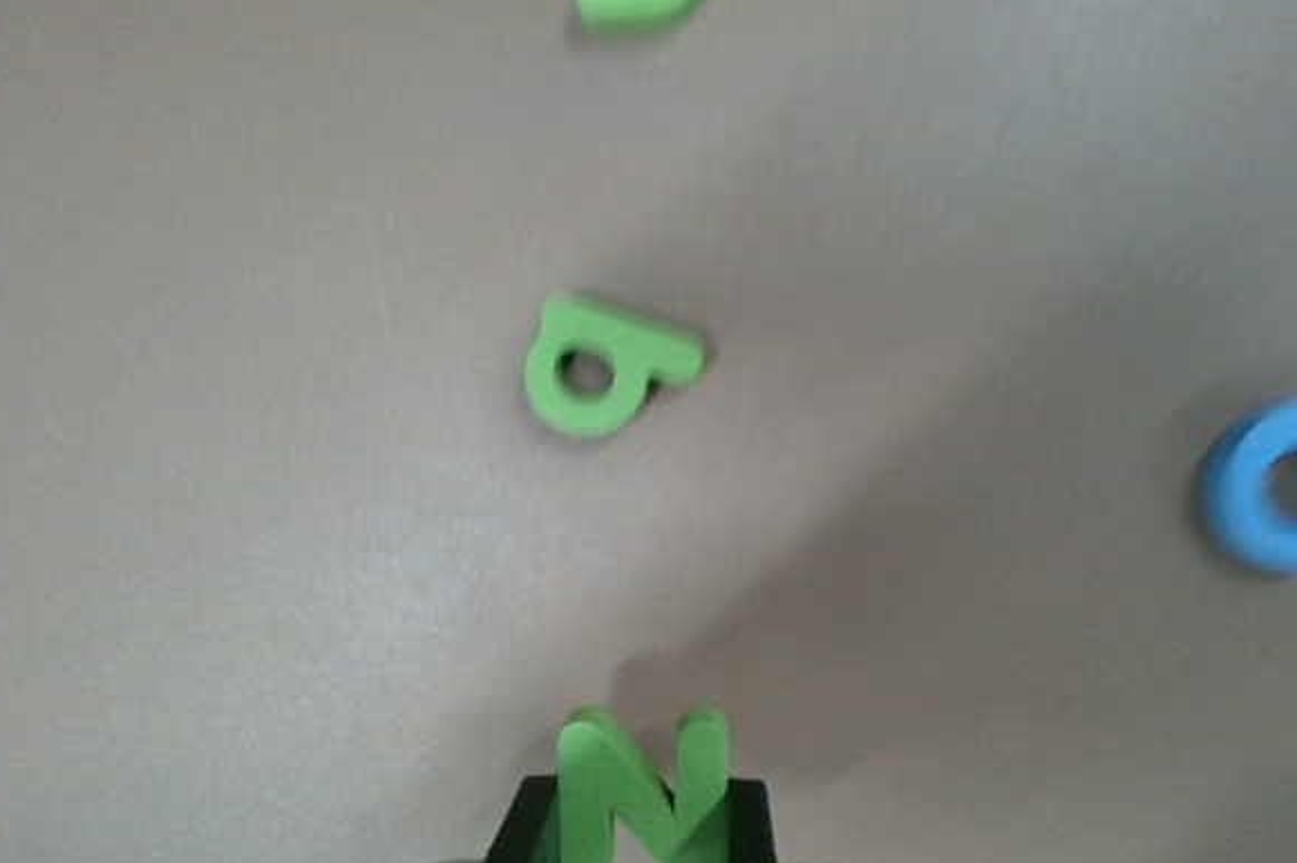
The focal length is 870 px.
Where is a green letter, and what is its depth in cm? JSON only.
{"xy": [607, 774], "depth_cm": 15.4}
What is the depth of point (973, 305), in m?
0.17
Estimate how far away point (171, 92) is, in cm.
17.0
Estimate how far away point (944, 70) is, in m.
0.17
